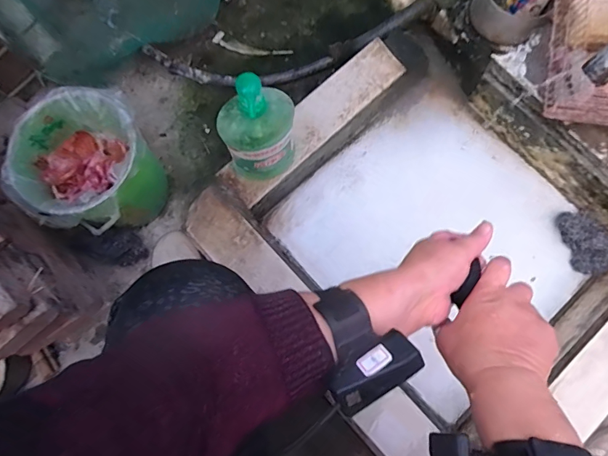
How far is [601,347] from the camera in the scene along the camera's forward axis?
0.70 meters

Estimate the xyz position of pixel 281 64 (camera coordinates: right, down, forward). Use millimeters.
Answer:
(-50, -367, 949)

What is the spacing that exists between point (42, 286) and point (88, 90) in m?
0.33

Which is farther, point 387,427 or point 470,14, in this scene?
point 470,14

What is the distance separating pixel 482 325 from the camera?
1.179 ft

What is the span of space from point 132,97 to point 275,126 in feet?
1.39

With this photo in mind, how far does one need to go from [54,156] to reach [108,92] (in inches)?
5.39

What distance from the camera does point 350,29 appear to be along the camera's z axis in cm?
89.6

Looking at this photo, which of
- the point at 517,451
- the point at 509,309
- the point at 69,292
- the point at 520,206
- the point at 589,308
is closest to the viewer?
the point at 517,451

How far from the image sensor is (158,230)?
2.824 ft

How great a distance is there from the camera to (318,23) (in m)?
0.95

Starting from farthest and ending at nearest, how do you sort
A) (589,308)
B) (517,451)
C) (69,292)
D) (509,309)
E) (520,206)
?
(520,206)
(589,308)
(69,292)
(509,309)
(517,451)

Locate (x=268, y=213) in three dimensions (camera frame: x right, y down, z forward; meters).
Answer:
(-0.074, -0.030, 0.880)

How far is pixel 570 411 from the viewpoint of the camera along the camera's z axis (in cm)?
67.5

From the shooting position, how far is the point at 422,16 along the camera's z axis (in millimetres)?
935

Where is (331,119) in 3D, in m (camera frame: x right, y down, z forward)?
(0.053, -0.207, 0.805)

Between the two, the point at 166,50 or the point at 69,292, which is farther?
the point at 166,50

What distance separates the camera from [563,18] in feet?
2.17

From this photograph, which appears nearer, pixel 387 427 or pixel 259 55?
pixel 387 427

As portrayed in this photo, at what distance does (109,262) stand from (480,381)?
69.6 centimetres

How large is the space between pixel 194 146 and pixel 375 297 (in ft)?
2.17

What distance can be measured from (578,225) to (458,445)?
684mm

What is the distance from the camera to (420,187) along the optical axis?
898 mm
